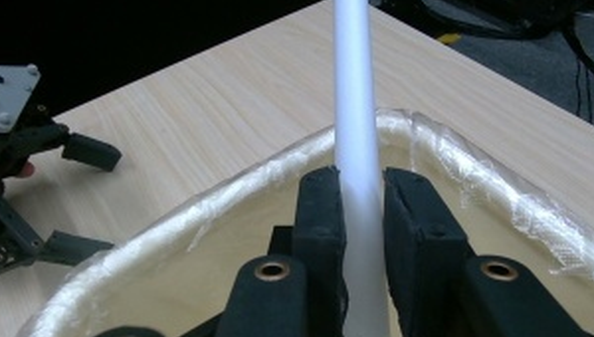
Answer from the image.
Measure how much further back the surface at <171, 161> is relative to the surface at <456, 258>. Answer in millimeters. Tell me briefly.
307 mm.

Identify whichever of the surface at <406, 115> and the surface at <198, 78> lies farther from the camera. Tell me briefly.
The surface at <198, 78> is the farther one.

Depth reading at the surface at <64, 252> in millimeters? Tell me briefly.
It's about 287 mm away.

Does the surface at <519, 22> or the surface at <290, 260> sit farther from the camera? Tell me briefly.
the surface at <519, 22>

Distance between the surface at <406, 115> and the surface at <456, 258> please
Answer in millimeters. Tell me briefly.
Close to 106 mm.

